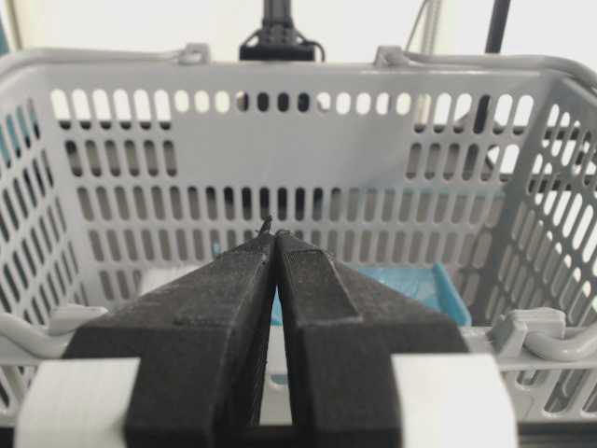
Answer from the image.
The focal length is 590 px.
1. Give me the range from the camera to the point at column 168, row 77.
Approximately 45.2 cm
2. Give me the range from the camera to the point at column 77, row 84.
Approximately 45.5 cm
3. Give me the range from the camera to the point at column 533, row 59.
Approximately 46.2 cm
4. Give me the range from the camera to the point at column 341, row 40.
Approximately 102.9 cm
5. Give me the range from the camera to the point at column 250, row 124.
Approximately 49.2 cm
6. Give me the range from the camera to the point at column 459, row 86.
Approximately 46.3 cm
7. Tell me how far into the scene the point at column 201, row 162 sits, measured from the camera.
Approximately 50.8 cm
